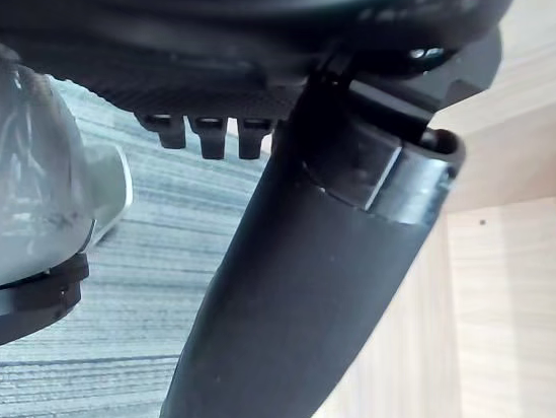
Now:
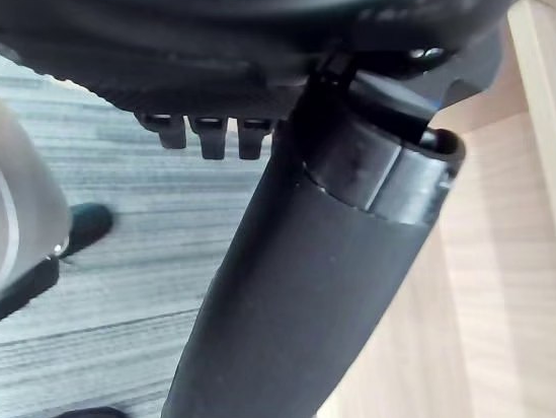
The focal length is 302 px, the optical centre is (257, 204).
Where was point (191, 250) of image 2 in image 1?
[193, 279]
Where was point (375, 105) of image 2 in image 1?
on the gripper
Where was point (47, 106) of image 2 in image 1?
hidden
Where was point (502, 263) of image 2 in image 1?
[526, 353]
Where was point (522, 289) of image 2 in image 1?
[545, 386]
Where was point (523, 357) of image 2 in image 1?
out of view
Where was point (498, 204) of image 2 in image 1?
[527, 287]
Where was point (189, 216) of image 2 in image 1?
[198, 238]
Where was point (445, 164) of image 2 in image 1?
on the gripper
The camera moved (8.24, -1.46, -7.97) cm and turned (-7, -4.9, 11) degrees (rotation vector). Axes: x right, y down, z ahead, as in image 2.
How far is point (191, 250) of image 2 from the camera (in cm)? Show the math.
Same point in image 1: (193, 279)
Lens distortion: small
Without the rotation = (193, 279) rotated by (7, 4.9, -11) degrees = (232, 248)
Disparity in x = 232 - 191 = 41 px
Pixels from centre = 232 - 257 = -25 px
Depth = (focal length * move right - pixels from centre * move ahead) / disparity = (302 * 8.24 - (-25) * (-7.97)) / 41 = (2488.48 - 199.25) / 41 = 2289.23 / 41 = 55.8 cm
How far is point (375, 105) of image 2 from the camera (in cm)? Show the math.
Same point in image 1: it moves with the camera, so can't triangulate
Depth by eye: about 4.8 cm
